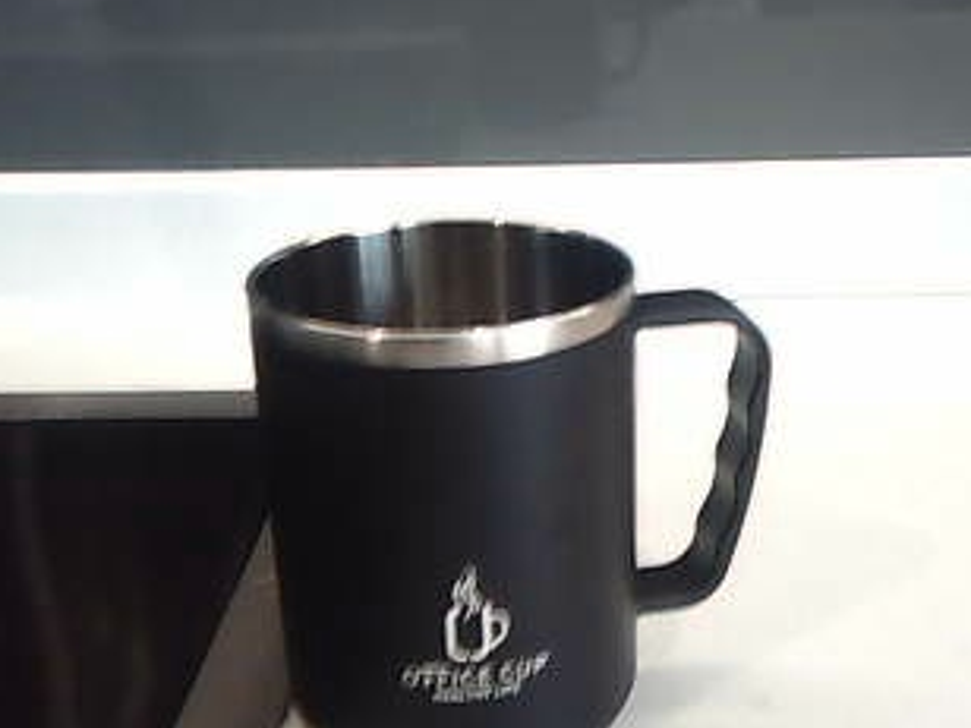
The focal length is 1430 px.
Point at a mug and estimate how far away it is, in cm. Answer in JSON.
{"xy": [449, 360], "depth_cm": 27.4}
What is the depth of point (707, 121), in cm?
62.2
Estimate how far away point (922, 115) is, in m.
0.62
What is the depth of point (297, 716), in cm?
34.4
